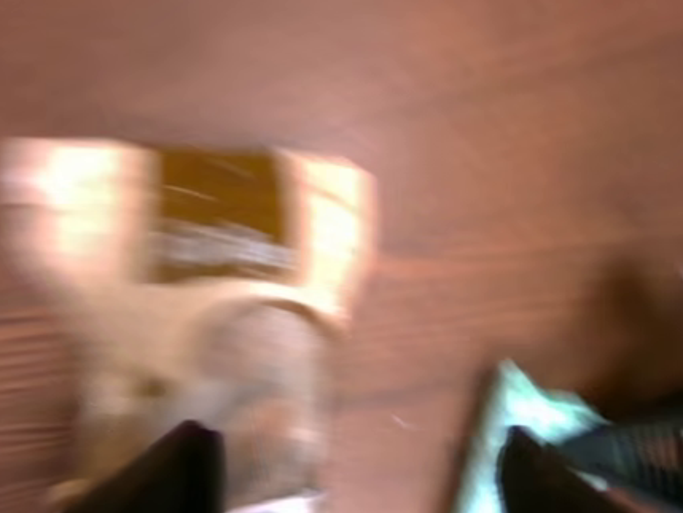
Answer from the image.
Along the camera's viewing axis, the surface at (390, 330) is 280 millimetres out.
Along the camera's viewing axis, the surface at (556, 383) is 300 millimetres out.
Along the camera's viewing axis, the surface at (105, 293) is 203 millimetres out.
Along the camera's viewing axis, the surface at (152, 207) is 215 millimetres out.
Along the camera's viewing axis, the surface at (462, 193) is 286 millimetres out.
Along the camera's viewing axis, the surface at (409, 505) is 284 millimetres out.
